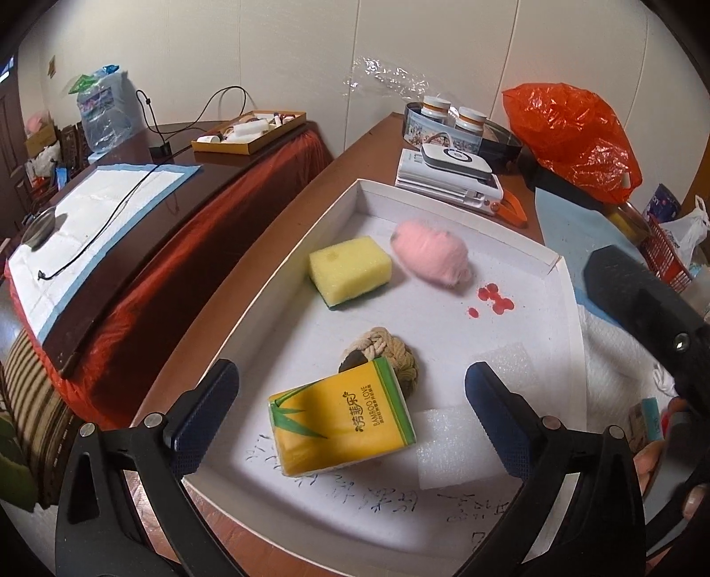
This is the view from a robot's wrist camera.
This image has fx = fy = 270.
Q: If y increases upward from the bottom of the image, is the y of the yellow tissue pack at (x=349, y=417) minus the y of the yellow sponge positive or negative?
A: negative
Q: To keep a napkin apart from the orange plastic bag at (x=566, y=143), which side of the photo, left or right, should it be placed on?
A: left
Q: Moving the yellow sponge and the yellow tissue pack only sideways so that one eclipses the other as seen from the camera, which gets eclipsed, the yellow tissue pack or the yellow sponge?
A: the yellow sponge
